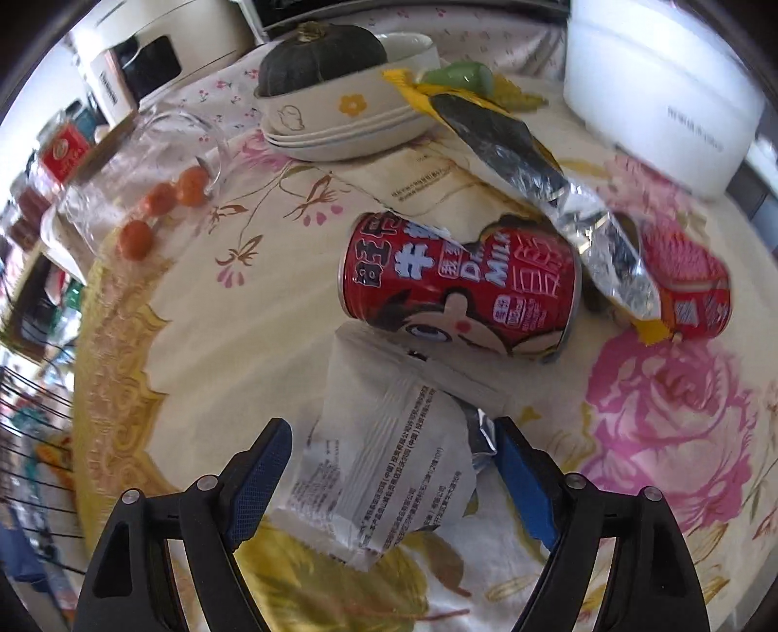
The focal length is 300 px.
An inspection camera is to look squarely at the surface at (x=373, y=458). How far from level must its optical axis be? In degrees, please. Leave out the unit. 84
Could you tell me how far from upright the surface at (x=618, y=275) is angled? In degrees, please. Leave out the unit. 57
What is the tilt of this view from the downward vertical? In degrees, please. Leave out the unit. 28
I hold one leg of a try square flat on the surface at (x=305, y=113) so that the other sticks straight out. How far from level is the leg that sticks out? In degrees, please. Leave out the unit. 1
